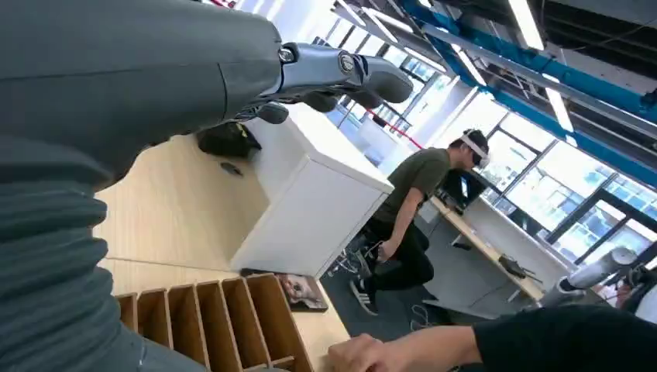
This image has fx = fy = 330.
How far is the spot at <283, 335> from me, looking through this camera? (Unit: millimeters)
337 millimeters
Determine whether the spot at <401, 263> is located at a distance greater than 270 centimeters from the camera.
no
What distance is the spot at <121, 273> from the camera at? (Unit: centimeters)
42.1 centimeters
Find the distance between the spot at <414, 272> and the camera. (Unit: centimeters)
196.3 centimeters
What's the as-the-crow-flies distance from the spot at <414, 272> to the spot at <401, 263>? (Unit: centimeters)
9.3 centimeters
